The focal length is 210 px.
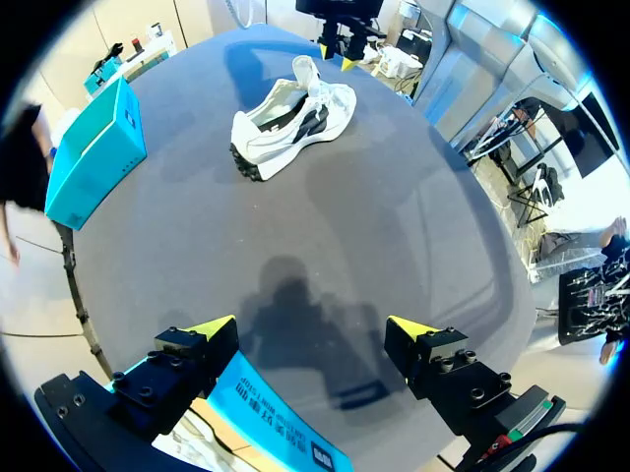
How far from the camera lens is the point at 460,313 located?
31.4 cm

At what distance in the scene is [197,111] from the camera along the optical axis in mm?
377

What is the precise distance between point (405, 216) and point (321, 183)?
16.2 cm

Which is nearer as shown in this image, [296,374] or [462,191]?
[296,374]

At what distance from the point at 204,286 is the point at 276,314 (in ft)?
0.40

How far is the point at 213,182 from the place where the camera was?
0.33m

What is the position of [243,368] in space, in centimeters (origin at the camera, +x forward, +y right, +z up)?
(24.1, -9.7, -17.9)

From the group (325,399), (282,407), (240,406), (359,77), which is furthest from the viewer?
(359,77)

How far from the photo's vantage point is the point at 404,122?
0.41 m

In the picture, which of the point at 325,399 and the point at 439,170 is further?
the point at 439,170

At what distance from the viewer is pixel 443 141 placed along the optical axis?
16.25 inches

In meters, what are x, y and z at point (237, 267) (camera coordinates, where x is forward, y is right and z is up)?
(0.304, -0.116, -0.042)

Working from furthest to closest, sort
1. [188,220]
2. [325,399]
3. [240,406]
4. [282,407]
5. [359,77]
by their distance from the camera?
[359,77]
[188,220]
[325,399]
[282,407]
[240,406]

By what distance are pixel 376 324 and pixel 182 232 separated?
0.36 metres

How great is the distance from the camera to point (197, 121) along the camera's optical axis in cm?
36.8

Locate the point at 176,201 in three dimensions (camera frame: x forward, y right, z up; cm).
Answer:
(32.1, -25.2, 7.3)

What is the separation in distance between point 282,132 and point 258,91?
25.6cm

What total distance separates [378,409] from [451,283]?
0.882 feet

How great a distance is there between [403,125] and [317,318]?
457 millimetres

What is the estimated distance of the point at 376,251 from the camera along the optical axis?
32.9cm

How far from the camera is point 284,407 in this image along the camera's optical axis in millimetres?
244

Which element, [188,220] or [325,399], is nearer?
[325,399]

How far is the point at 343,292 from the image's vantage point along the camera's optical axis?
0.31 metres
